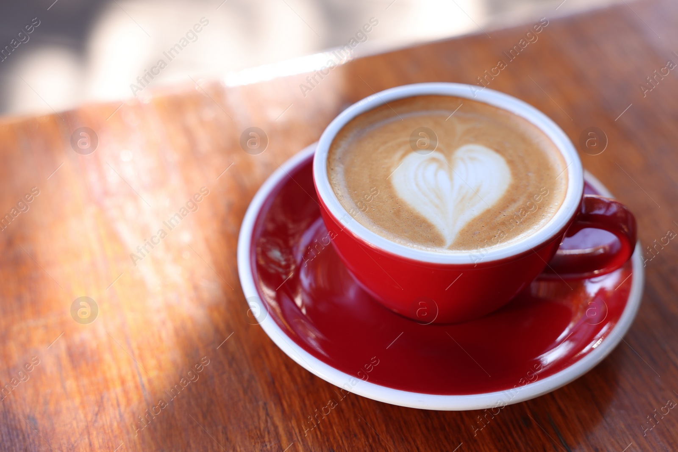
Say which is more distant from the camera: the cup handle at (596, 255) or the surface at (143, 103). The surface at (143, 103).
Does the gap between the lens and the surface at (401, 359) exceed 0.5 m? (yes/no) No.
